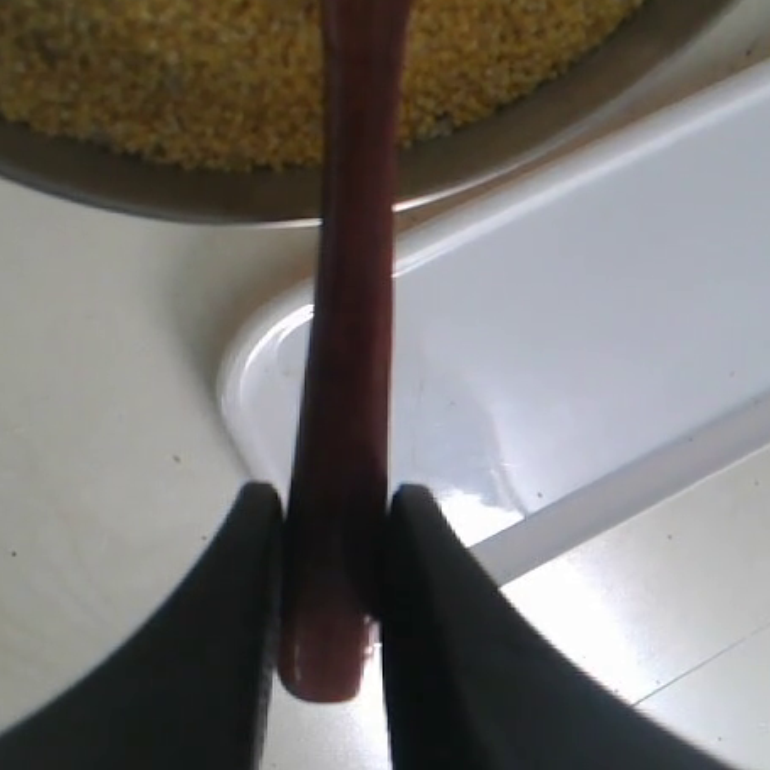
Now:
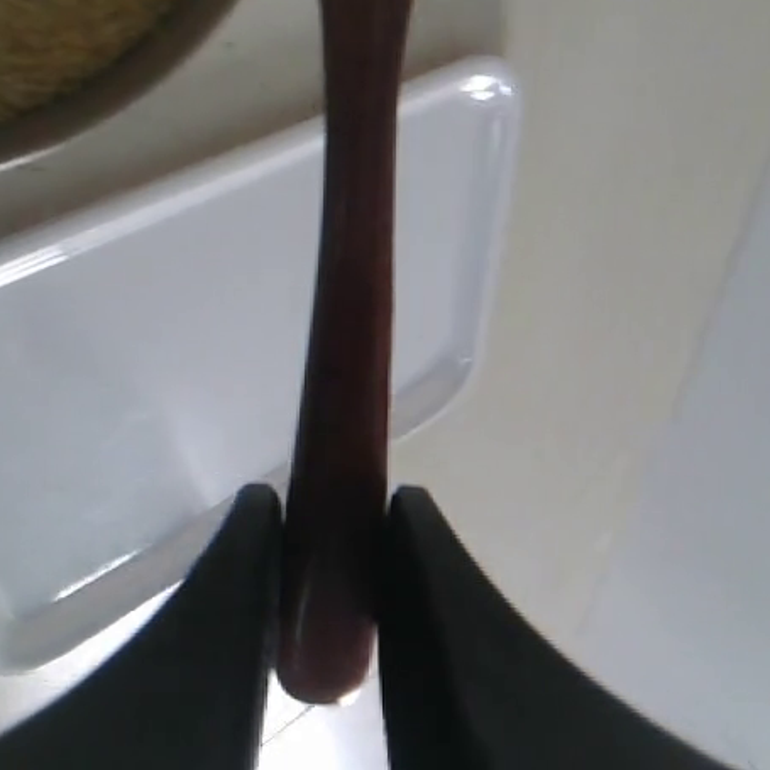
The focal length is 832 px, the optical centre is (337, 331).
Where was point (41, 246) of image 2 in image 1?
[441, 235]
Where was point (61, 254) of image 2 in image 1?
[457, 242]
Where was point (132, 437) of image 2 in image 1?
[502, 426]
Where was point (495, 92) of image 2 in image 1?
out of view
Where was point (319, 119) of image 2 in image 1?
[751, 69]
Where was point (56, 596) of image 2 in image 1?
hidden
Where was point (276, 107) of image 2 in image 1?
[702, 60]
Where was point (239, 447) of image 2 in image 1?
[607, 438]
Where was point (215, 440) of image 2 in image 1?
[583, 431]
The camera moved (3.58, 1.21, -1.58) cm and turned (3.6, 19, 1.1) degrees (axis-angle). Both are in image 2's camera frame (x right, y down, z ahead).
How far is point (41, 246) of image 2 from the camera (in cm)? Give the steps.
Match in image 1: (441, 235)
Lens distortion: small
Corrected for the turn = (441, 235) rotated by (-3.6, -19, -1.1) degrees = (161, 288)
Parallax in x = 161 - 41 = 120 px
Pixels from centre = 161 - 337 = -176 px
Depth = (focal length × move right - pixels from centre × move ahead) / parallax = (832 × 3.58 - (-176) × (-1.58)) / 120 = (2978.56 - 278.08) / 120 = 2700.48 / 120 = 22.5 cm
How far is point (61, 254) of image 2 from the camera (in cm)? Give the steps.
Match in image 1: (457, 242)
Lens distortion: small
Corrected for the turn = (457, 242) rotated by (-3.6, -19, -1.1) degrees = (177, 295)
Parallax in x = 177 - 61 = 116 px
Pixels from centre = 177 - 337 = -160 px
Depth = (focal length × move right - pixels from centre × move ahead) / parallax = (832 × 3.58 - (-160) × (-1.58)) / 116 = (2978.56 - 252.8) / 116 = 2725.76 / 116 = 23.5 cm
